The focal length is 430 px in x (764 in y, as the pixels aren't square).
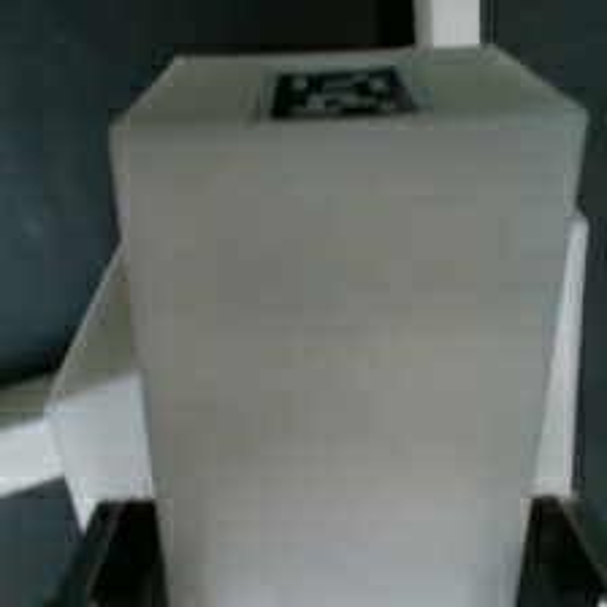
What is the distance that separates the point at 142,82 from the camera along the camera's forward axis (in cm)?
20.2

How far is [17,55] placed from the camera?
7.75 inches

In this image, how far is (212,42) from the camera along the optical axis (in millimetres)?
200

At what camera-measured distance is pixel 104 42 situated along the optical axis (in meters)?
0.197

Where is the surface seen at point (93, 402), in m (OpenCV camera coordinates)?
(-0.048, 0.013, 0.096)

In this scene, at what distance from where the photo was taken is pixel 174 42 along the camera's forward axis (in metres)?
0.199

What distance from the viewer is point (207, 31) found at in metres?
0.199

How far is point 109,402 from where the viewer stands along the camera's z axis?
0.315ft

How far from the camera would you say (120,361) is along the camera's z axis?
9.6 centimetres

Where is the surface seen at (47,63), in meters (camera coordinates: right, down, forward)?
(-0.120, -0.061, 0.198)

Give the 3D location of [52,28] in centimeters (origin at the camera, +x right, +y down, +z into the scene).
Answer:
(-11.6, -6.9, 19.5)

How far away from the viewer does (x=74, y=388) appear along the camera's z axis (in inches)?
3.77

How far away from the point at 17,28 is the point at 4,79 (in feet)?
0.051
